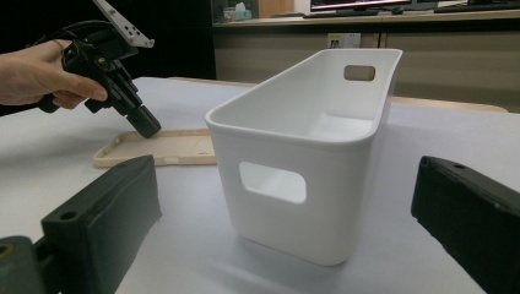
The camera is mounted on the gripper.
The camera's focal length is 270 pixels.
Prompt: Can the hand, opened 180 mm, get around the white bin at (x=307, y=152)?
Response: yes

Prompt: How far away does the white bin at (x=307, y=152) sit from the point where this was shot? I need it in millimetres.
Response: ~130 mm

